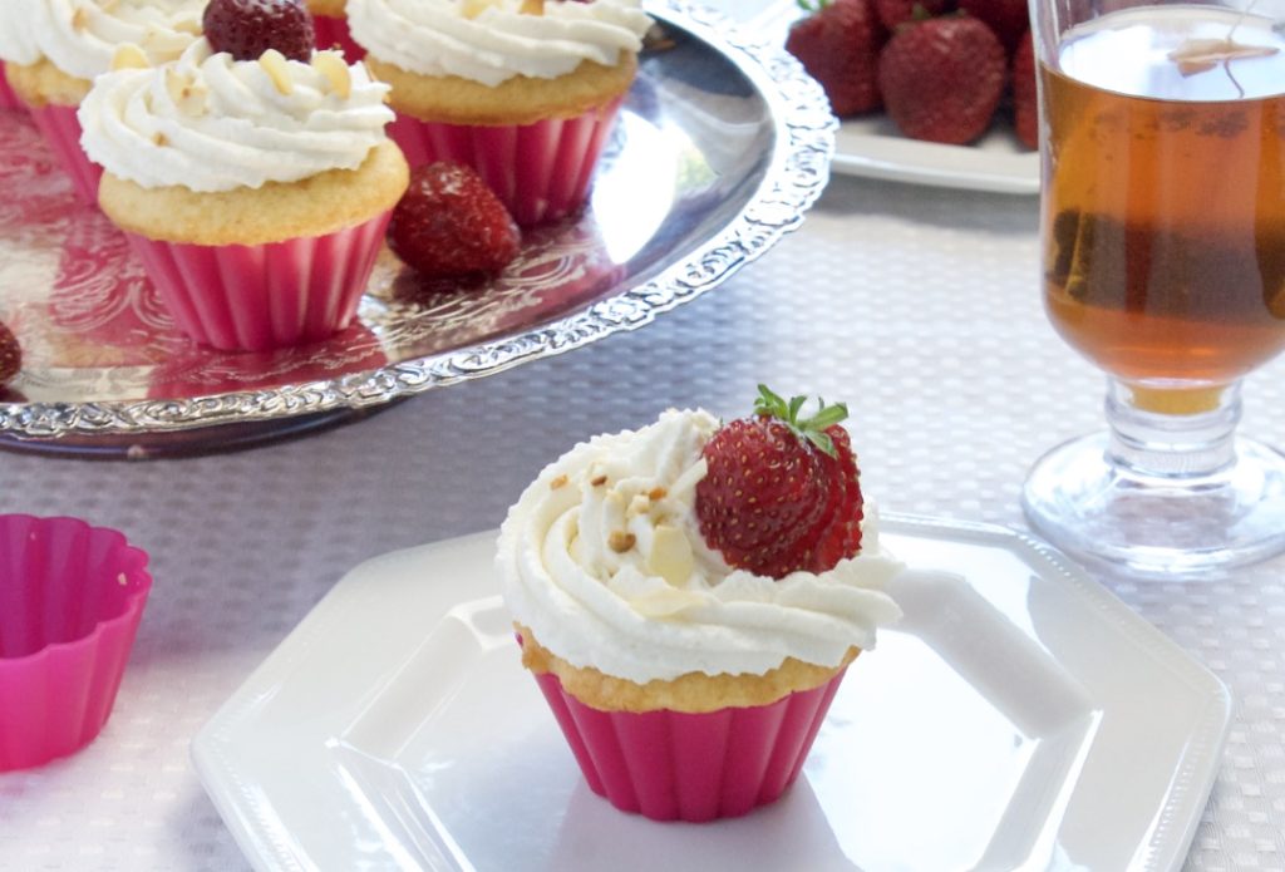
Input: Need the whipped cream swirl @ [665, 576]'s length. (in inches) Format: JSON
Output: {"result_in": 3.0}
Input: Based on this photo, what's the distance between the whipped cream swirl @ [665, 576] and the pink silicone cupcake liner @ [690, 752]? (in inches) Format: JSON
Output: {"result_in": 1.4}
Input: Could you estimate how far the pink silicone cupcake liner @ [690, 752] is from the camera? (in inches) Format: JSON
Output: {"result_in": 21.3}
